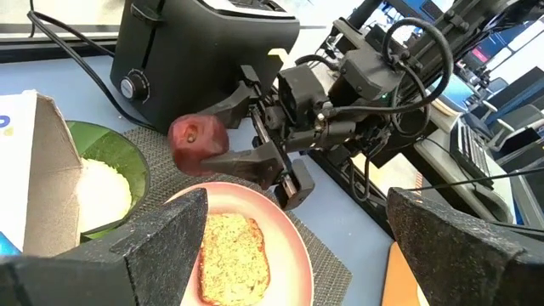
Q: Discarding the one that sits lower in the picture, which of the small dark red apple at <197, 132> or the brown toast slice at <235, 269> is kept?
[1] the small dark red apple
[2] the brown toast slice
A: [1]
Q: Would a line sliding down from the top of the photo reach the small dark red apple at <197, 132> before the brown toast slice at <235, 269>?
[1] no
[2] yes
A: [2]
